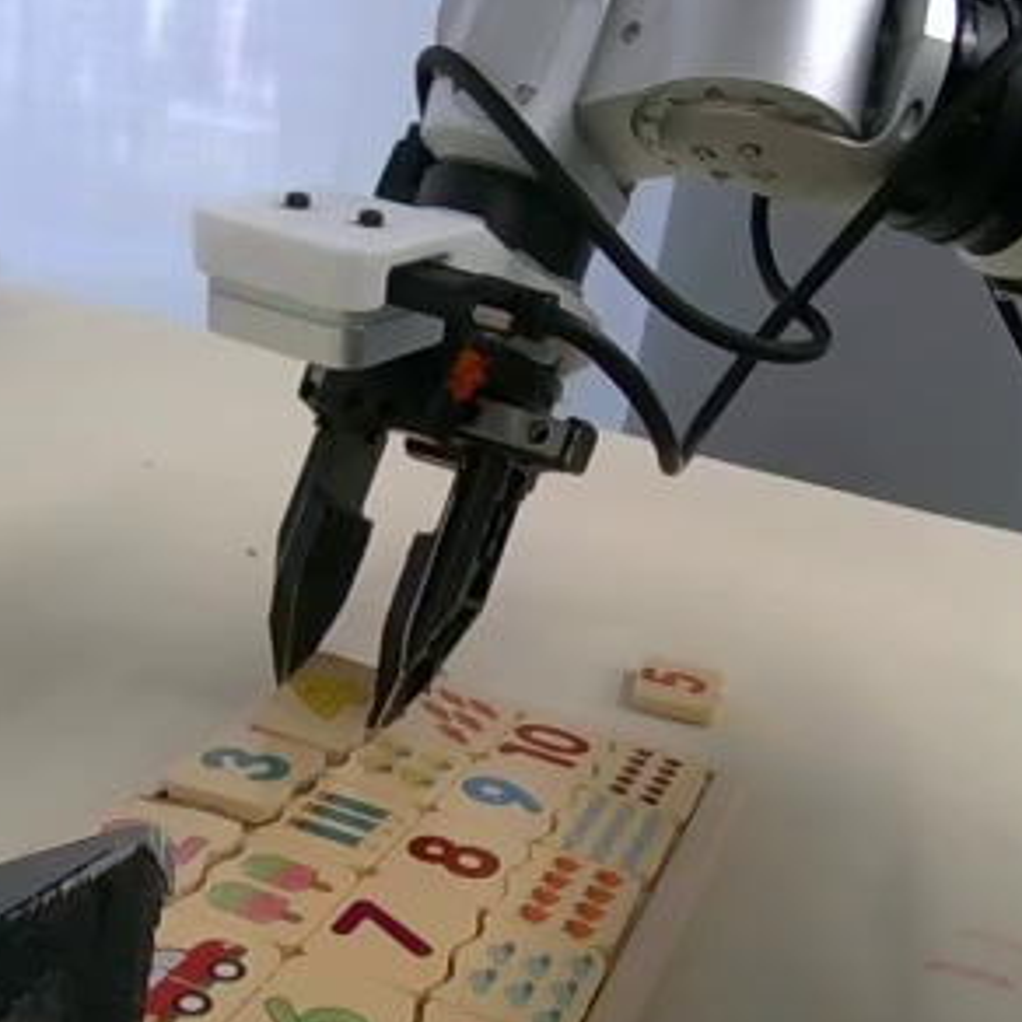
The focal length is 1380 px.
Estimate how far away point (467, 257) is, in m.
0.30
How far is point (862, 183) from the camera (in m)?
0.35
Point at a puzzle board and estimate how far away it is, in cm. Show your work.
Position in the image: (421, 925)
Endpoints: (129, 805), (642, 1010)
Span in pixels = √((642 − 129)² + (1010 − 805)²) = 552 px
Actual span ≈ 12.1 cm
Depth = focal length × actual span ÷ span in pixels = 1380 × 12.1 ÷ 552 = 30.2 cm
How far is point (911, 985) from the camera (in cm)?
30.6
